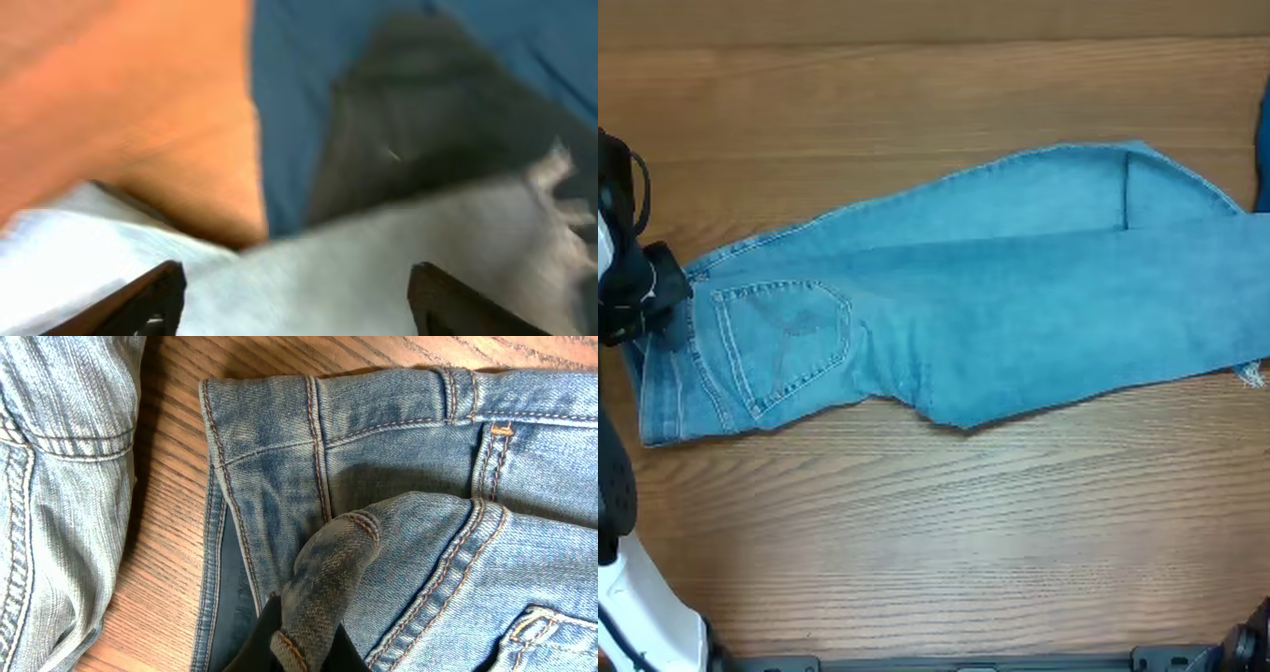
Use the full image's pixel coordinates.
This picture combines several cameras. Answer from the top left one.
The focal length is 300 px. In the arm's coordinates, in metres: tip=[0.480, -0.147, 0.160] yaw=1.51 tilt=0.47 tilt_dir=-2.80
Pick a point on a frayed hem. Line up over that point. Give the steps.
Frayed hem: at (549, 172)
Going straight down, the gripper lands at: (331, 213)
Error right in the picture ≈ 0.136 m
Error up in the picture ≈ 0.032 m
Picture right, in the arm's axes = (cos(yaw), sin(yaw)) = (cos(1.51), sin(1.51)) = (0.061, 0.998)
Picture up, in the arm's axes = (-sin(yaw), cos(yaw)) = (-0.998, 0.061)
Move = error right × picture right + error up × picture up = 0.136 × (0.061, 0.998) + 0.032 × (-0.998, 0.061) = (-0.024, 0.138) m
Target = tip + move = (0.480, -0.147) + (-0.024, 0.138) = (0.456, -0.009) m
Distance to move = √((-0.024)² + 0.138²) = 0.140 m
Lined up before moving (within 0.02 m)? 0.140 ≥ 0.02, so no
